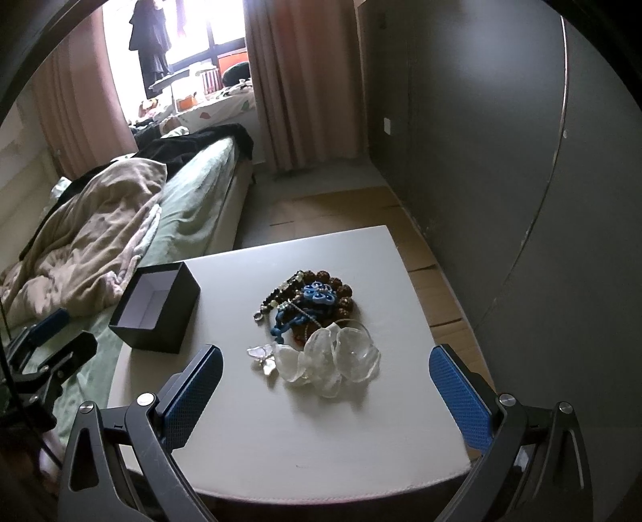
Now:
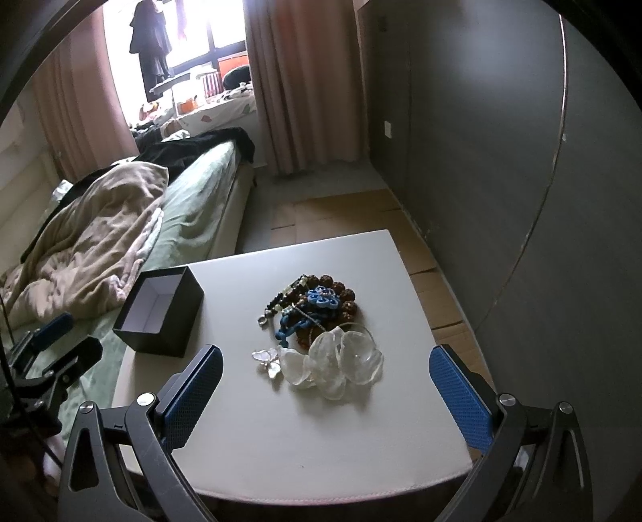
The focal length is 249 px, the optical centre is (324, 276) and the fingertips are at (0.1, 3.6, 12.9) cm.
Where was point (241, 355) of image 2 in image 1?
[237, 352]
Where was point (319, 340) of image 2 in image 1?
[315, 336]
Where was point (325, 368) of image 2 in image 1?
[320, 365]
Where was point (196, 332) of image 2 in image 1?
[191, 328]
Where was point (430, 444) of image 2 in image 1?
[429, 443]
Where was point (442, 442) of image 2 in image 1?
[441, 442]
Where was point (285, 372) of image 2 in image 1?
[280, 369]
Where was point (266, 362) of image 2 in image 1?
[261, 359]
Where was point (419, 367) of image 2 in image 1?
[417, 365]
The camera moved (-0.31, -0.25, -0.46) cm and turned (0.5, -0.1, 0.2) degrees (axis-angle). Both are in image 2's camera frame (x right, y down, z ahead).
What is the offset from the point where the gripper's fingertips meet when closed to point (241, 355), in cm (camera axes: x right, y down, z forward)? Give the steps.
Match in image 1: (237, 352)
Lens distortion: small
Corrected for the turn = (237, 352) rotated by (-0.5, 0.1, -0.2) degrees = (238, 355)
Shift in x = 238 - 241 = -3 px, too small to triangulate
Depth by eye ≈ 27.4 cm
Right of the camera ≈ -9.9 cm
Down from the camera ≈ 9.5 cm
From the fingertips = (right, down, depth) - fingertips = (-9.9, 9.5, 27.4) - (0.1, 3.6, 12.9) = (-10.0, 5.9, 14.5) cm
Is that point where the fingertips would close? no
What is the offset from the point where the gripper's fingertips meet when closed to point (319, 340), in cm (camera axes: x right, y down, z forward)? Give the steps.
Match in image 1: (315, 336)
Lens distortion: small
Corrected for the turn = (315, 336) rotated by (-0.5, 0.1, -0.2) degrees = (316, 338)
Shift in x = 316 - 319 = -3 px, too small to triangulate
Depth by eye ≈ 24.3 cm
Right of the camera ≈ -0.5 cm
Down from the camera ≈ 6.4 cm
From the fingertips = (right, down, depth) - fingertips = (-0.5, 6.4, 24.3) - (0.1, 3.6, 12.9) = (-0.6, 2.8, 11.4) cm
Is that point where the fingertips would close? no
